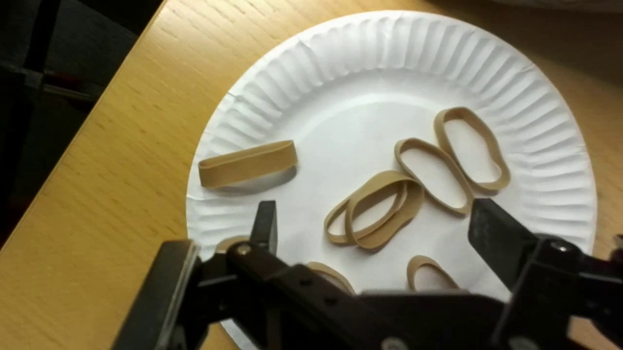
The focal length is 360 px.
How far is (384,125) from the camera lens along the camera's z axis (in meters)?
0.208

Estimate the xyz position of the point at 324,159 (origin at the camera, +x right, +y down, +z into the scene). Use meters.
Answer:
(0.008, -0.010, 0.212)

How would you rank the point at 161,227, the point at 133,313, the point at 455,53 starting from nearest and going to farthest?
the point at 133,313 → the point at 455,53 → the point at 161,227

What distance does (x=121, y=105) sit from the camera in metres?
0.217

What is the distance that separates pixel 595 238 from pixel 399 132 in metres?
0.133

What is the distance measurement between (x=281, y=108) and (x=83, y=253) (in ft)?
0.509

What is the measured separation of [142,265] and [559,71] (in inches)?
10.85

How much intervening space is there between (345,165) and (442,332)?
13.5cm

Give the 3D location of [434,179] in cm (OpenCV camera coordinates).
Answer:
(7.2, 0.2, 20.9)

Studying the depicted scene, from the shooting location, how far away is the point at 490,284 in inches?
8.37

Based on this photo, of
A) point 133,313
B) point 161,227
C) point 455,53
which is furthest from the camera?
point 161,227

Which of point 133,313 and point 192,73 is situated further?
point 192,73

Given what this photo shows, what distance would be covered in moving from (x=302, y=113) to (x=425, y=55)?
0.076 metres

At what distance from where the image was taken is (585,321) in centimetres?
21.5

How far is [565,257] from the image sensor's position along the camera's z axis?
0.364 ft

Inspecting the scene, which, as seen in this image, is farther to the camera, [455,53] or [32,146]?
[32,146]

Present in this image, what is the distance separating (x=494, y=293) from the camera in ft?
0.699

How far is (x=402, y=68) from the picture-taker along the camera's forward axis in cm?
20.2

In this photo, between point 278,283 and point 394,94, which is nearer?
point 278,283

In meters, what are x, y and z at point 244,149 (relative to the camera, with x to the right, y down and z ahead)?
(-0.038, -0.015, 0.205)

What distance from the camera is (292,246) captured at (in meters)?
0.216

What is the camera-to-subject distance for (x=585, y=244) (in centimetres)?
19.8

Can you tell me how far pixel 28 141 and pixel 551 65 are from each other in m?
0.326
